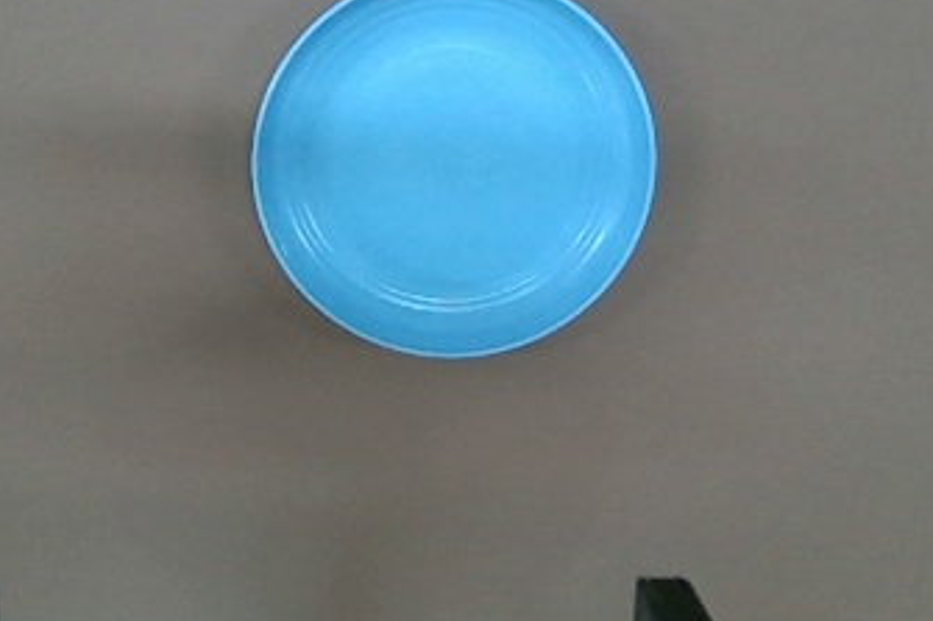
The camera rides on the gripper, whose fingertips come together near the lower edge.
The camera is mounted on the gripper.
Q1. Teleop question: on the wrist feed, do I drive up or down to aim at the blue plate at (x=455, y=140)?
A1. Up

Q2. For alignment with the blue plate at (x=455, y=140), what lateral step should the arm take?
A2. Right 0.044m

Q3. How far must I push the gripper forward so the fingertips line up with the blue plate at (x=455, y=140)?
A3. Approximately 0.383m

